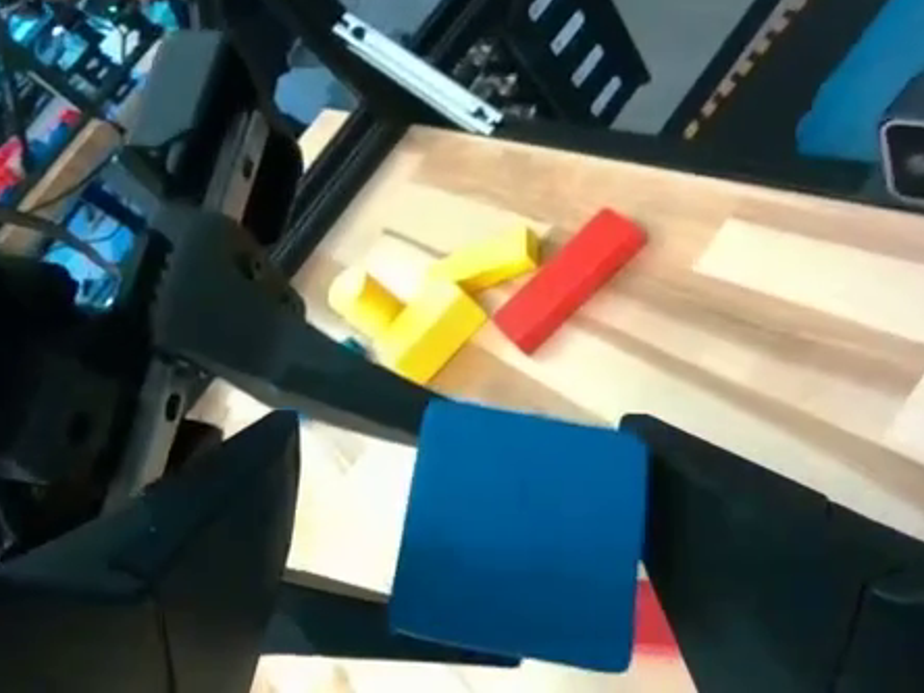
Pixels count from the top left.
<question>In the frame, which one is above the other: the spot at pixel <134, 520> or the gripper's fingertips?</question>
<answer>The gripper's fingertips</answer>
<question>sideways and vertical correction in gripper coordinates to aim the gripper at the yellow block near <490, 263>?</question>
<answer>Right by 4.2 cm; down by 4.9 cm</answer>
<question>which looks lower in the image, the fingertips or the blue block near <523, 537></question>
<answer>The blue block near <523, 537></answer>
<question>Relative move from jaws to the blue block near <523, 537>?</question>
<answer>Right by 0.6 cm; down by 0.1 cm; back by 2.4 cm</answer>
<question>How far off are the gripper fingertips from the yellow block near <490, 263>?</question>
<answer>30.5 cm</answer>
